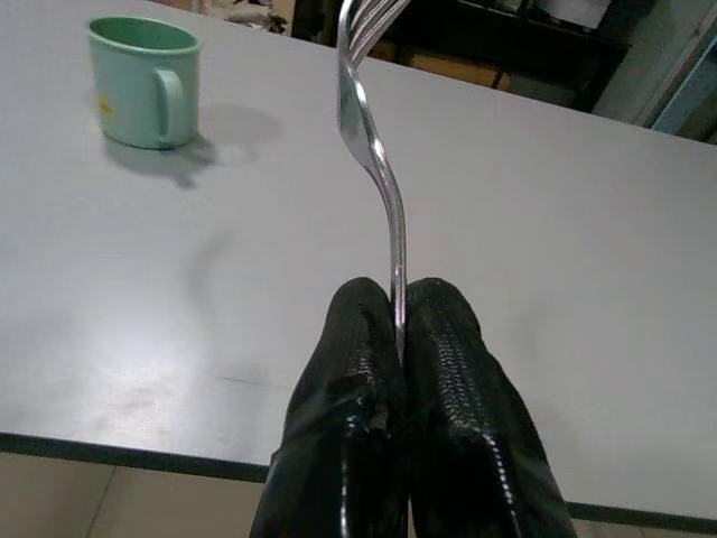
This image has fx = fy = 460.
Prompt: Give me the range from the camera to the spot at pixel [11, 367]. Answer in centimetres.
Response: 19.2 cm

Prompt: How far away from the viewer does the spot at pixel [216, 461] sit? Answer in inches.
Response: 7.2 in

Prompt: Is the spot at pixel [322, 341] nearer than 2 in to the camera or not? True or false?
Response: false

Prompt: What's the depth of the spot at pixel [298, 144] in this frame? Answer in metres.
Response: 0.401 m

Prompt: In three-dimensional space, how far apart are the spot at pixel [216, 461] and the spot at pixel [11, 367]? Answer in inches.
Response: 3.8 in

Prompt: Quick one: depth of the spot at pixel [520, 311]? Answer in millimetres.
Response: 298 mm

